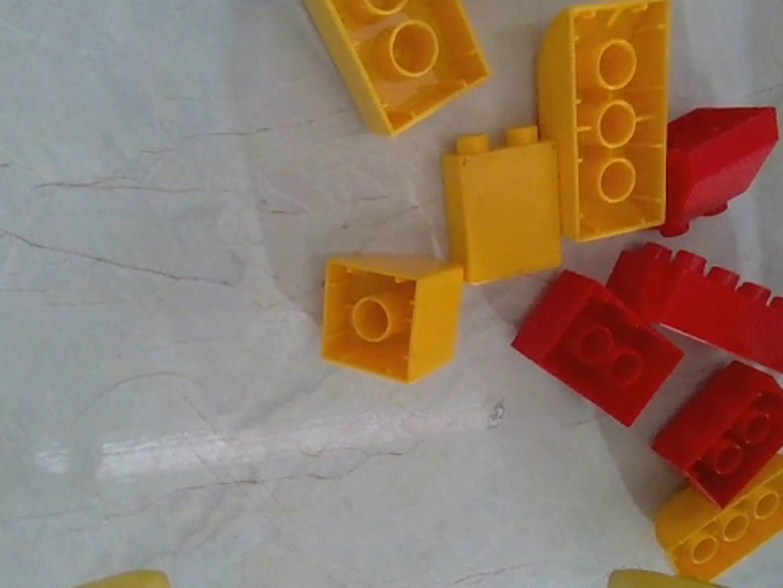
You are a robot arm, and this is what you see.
[request] How long is the yellow lego at (605,51) in reality?
A: 120 millimeters
B: 229 millimeters
C: 437 millimeters
D: 63 millimeters
[reply] D
[request] Is the yellow lego at (605,51)'s width bigger than 20 millimeters?
A: Yes
B: No
[reply] A
